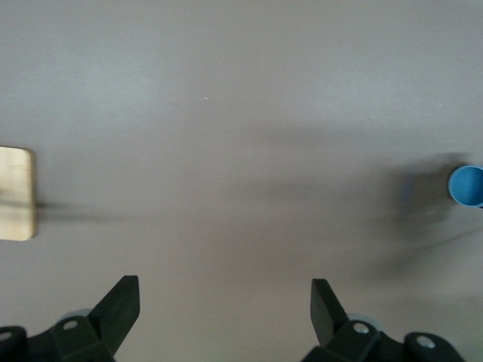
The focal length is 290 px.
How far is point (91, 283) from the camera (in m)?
0.542
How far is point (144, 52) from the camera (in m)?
0.461
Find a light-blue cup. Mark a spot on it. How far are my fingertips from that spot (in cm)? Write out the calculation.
Where the fingertips would meet: at (225, 294), depth: about 16.4 cm
Light-blue cup: at (465, 184), depth: about 56.9 cm
Ahead = object depth - fingertip depth = 56.9 - 16.4 = 40.5 cm
Right of the fingertips: about 44.5 cm
Down from the fingertips: about -6.2 cm
Straight-line distance = sqrt(ahead^2 + right^2 + down^2) = sqrt(40.5^2 + 44.5^2 + (-6.2)^2) = 60.5 cm
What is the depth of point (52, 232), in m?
0.512
